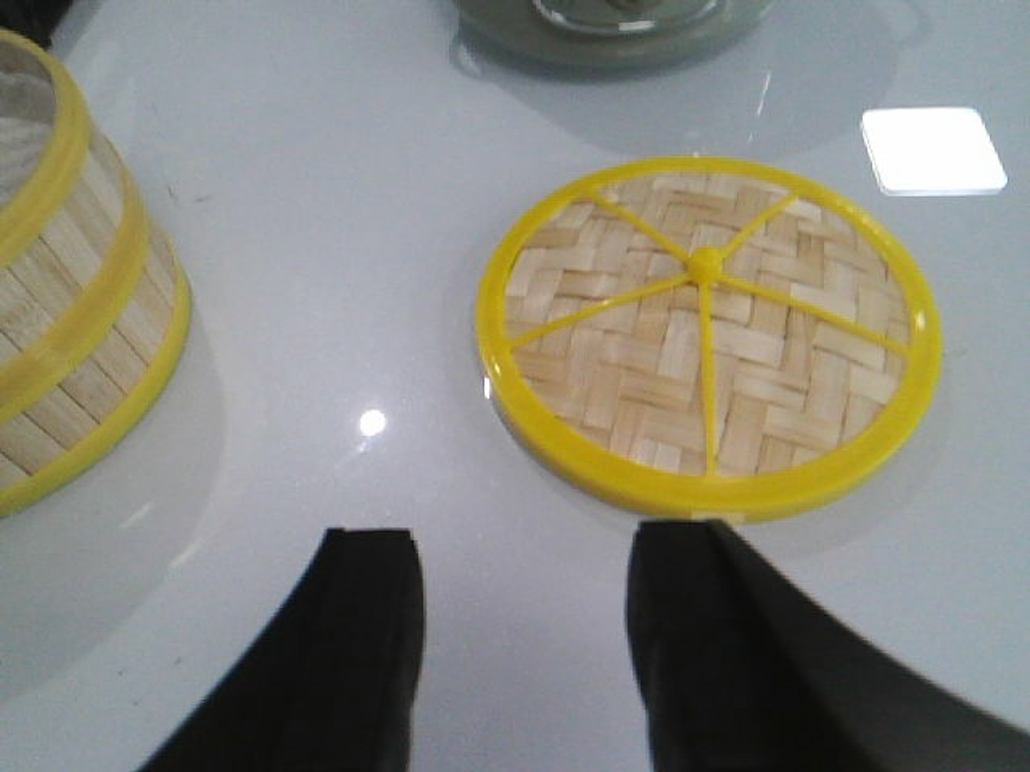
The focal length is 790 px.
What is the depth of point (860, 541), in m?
0.34
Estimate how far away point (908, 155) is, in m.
0.46
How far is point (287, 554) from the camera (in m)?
0.35
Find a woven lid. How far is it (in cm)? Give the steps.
Location: (710, 338)
Endpoints: (478, 338), (939, 338)
Apparent span = 939 - 478 = 461 px
Physical span ≈ 21.2 cm
Depth = focal length · physical span / apparent span = 790 · 21.2 / 461 = 36.3 cm
